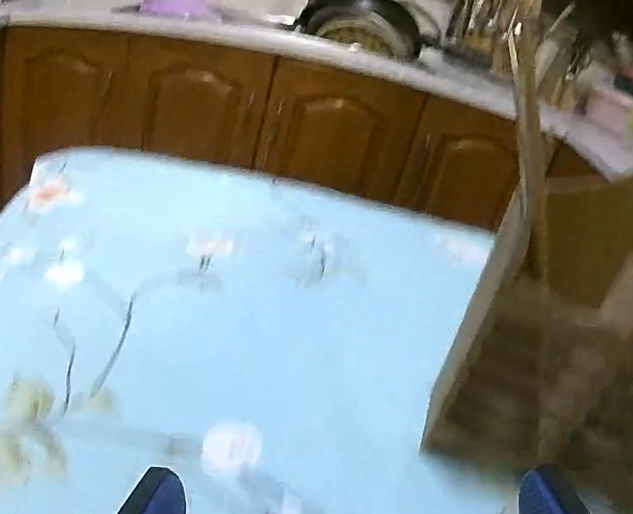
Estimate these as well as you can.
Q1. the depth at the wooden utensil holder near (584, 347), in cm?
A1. 21.7

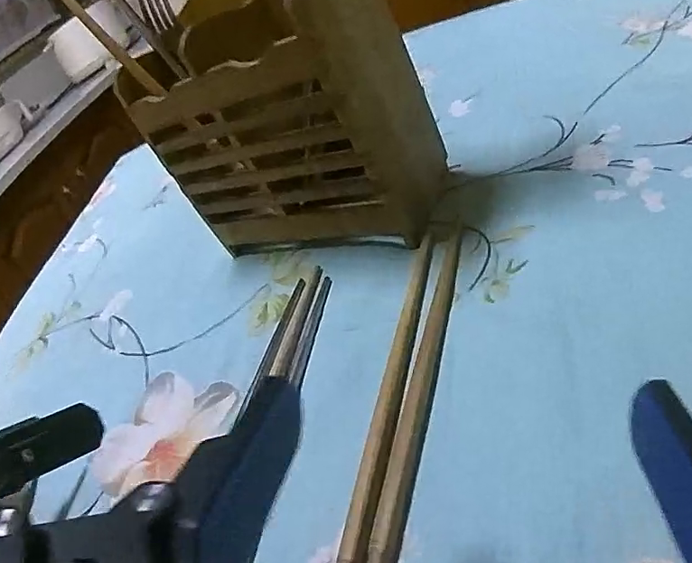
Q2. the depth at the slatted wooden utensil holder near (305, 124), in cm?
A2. 24.8

